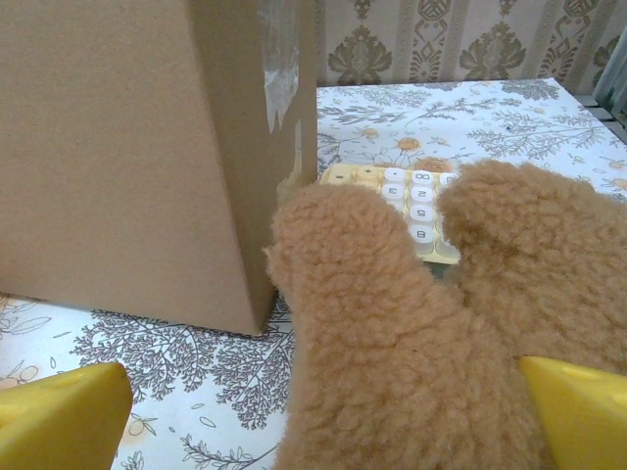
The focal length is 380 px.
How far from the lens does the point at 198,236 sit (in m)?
0.156

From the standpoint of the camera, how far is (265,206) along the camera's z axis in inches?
7.15

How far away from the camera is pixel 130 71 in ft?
0.369

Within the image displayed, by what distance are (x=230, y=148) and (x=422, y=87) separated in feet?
1.134

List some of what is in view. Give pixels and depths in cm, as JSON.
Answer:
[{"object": "teddy bear", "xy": [431, 324], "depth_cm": 8.7}]

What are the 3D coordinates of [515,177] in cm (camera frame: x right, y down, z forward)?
(5.6, -1.6, 10.6)

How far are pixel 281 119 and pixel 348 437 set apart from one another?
14.4 cm

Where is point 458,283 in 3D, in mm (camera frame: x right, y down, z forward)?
(40, 14, 107)

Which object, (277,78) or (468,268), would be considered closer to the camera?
(468,268)

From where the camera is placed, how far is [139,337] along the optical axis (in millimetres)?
212

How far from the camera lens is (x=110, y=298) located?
0.204 meters

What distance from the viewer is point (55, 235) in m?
0.175

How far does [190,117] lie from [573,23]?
442 mm

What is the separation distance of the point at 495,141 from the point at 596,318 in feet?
0.929

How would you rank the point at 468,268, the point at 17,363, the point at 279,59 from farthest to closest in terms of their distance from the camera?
the point at 17,363 > the point at 279,59 > the point at 468,268

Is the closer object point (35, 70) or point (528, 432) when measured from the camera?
point (528, 432)

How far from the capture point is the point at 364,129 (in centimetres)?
36.0

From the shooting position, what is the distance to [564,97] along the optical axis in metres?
0.394
